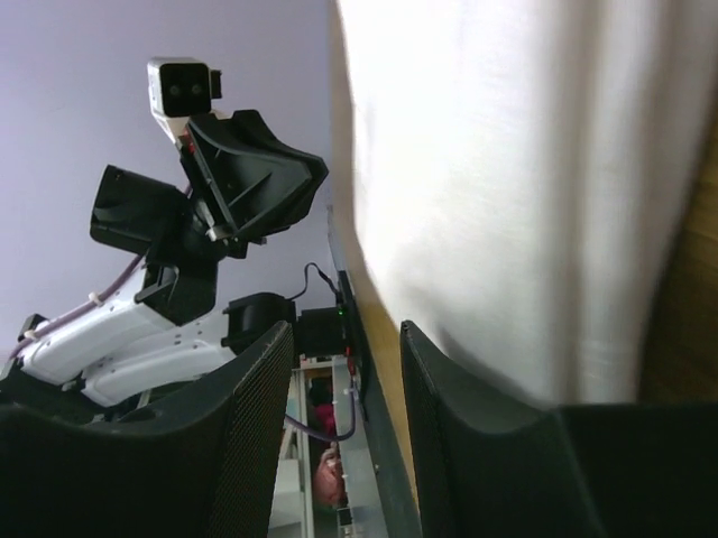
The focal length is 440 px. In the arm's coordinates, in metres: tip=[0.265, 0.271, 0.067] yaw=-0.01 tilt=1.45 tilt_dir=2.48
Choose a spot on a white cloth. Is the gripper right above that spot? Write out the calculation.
White cloth: pixel (567, 224)
Spot straight below the gripper: (499, 319)
Error right in the image ≈ 0.063 m
Error up in the image ≈ 0.042 m
Image right, in the arm's axes = (cos(yaw), sin(yaw)) = (cos(-0.01), sin(-0.01)) = (1.000, -0.010)
Image up, in the arm's axes = (-sin(yaw), cos(yaw)) = (0.010, 1.000)
Move = error right * image right + error up * image up = 0.063 * (1.000, -0.010) + 0.042 * (0.010, 1.000) = (0.063, 0.041) m
Goal = tip + move = (0.265, 0.271) + (0.063, 0.041) = (0.328, 0.312) m
Distance to move = sqrt(0.063^2 + 0.041^2) = 0.075 m
Lined up (within 0.02 m)? 0.075 >= 0.02, so no
